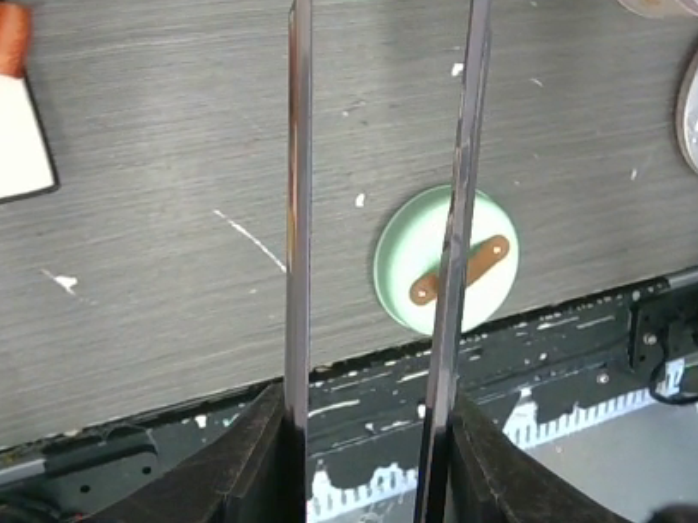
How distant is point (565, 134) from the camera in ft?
1.64

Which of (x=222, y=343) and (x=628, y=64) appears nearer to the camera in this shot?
(x=222, y=343)

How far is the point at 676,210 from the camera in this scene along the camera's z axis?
56.6 centimetres

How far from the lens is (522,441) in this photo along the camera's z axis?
581 mm

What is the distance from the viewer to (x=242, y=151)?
16.42 inches

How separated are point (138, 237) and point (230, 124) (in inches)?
3.44

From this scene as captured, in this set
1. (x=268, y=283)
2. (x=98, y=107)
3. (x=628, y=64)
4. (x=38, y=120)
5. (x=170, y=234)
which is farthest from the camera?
(x=628, y=64)

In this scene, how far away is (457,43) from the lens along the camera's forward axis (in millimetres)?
447

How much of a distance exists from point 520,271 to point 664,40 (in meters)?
0.20

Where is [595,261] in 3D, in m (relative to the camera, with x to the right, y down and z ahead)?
(0.204, 0.000, 0.551)

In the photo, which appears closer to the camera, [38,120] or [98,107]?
[38,120]

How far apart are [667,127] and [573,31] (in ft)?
0.41

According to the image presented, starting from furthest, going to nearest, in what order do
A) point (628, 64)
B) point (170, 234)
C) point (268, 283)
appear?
point (628, 64) > point (268, 283) > point (170, 234)

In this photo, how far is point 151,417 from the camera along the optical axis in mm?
450

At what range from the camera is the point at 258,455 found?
0.324 ft

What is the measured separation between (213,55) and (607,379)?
0.43 meters

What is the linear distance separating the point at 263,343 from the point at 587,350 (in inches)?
11.52

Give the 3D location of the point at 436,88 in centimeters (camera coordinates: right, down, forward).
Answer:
(5.8, -11.3, 45.1)

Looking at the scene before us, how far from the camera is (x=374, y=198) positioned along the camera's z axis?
0.46m

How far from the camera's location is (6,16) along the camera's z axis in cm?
32.9

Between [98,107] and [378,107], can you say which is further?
[378,107]

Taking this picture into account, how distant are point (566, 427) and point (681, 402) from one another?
0.420 ft

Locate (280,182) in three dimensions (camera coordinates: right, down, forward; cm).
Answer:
(-4.3, -4.9, 43.2)
